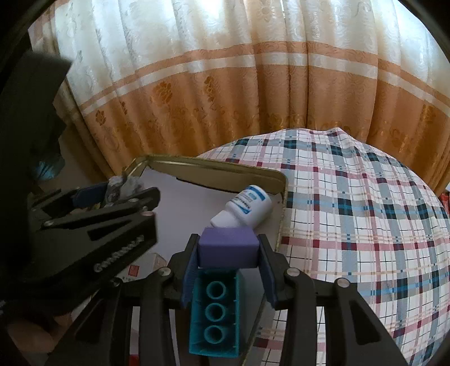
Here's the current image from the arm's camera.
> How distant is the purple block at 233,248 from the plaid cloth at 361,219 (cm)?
About 17.3 cm, straight-line.
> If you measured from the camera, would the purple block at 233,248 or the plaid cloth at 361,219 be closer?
The purple block, I think.
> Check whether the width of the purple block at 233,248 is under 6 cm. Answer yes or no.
Yes
